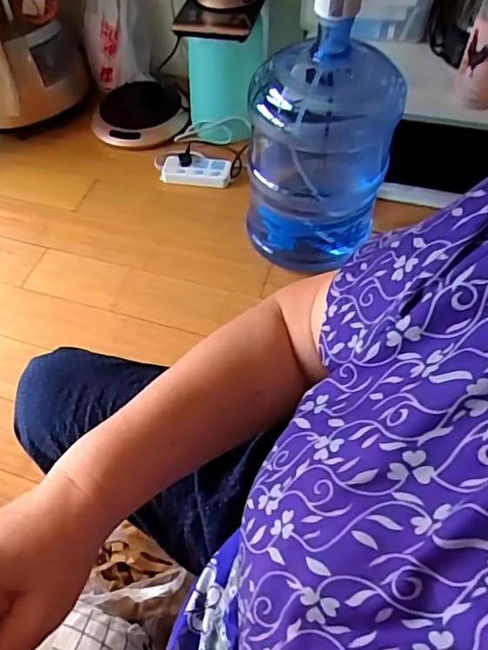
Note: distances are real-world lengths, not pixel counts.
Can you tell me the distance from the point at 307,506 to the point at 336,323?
0.12 m

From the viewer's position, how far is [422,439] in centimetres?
22.4

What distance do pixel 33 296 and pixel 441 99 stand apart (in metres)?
0.91

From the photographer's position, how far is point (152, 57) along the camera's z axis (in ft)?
4.84

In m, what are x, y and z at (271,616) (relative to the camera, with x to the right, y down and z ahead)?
(0.012, 0.131, 0.231)

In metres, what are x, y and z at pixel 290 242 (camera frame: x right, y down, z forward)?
(0.089, -0.161, 1.065)

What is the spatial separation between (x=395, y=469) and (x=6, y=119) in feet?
4.79

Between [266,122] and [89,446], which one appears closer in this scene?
[89,446]

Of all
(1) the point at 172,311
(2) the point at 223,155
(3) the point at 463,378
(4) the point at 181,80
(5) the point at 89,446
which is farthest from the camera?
(4) the point at 181,80

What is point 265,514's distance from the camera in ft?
0.87

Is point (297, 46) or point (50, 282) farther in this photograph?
point (50, 282)

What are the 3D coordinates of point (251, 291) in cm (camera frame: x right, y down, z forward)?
(1.4, -6.9, 112.6)

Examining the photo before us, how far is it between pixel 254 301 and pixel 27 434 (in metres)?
0.72

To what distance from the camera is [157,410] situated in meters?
0.32

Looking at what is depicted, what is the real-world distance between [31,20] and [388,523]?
5.022 ft

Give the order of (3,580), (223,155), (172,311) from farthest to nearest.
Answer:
(223,155) > (172,311) > (3,580)

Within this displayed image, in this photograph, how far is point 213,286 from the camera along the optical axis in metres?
1.14

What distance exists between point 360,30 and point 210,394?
1.07 metres

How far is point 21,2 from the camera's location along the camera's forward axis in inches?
53.76

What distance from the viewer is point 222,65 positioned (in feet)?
4.00

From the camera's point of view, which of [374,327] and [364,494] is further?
[374,327]

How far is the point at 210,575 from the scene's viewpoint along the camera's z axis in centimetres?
39.7

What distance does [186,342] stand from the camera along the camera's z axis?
106.9cm
